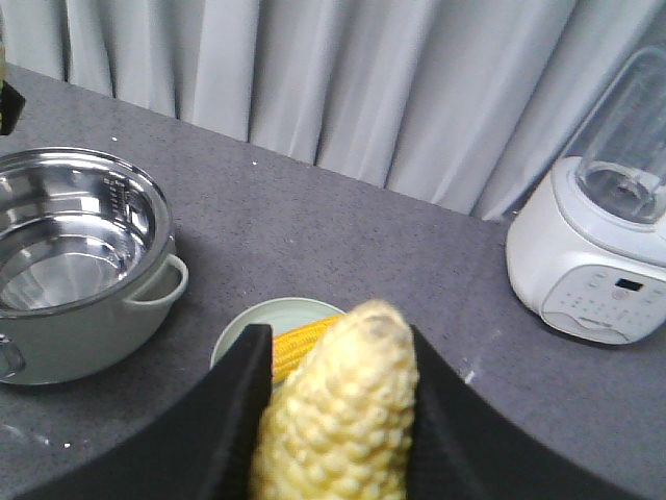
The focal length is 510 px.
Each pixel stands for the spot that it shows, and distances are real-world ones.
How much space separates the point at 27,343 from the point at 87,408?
0.337ft

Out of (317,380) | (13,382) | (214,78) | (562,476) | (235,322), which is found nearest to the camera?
(562,476)

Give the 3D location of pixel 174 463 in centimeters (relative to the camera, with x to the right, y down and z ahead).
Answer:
(-2.1, 3.0, 6.8)

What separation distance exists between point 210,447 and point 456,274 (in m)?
0.712

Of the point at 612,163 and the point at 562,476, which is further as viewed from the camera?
the point at 612,163

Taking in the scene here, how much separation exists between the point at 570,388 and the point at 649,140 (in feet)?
1.097

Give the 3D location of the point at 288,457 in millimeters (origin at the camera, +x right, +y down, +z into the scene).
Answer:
(-6, 29, 68)

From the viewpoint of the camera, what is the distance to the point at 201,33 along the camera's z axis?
2.543ft

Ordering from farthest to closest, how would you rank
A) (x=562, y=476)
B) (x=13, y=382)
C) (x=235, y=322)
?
1. (x=235, y=322)
2. (x=13, y=382)
3. (x=562, y=476)

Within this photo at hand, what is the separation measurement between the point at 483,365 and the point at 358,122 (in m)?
0.414

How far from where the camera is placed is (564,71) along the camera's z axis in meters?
0.675

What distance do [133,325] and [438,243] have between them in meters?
0.461

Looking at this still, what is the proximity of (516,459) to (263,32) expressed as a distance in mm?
776

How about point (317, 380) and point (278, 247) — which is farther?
point (278, 247)

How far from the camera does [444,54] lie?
0.701 m

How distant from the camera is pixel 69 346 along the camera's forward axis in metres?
0.473

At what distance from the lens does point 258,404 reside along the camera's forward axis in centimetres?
8.8

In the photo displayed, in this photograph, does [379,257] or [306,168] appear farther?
[306,168]

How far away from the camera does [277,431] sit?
0.246 feet

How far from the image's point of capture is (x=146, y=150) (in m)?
0.809

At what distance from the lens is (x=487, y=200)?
83.1 cm

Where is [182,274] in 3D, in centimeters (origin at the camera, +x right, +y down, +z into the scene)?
(-15.0, 3.9, 51.0)

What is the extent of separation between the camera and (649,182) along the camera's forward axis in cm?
67.4
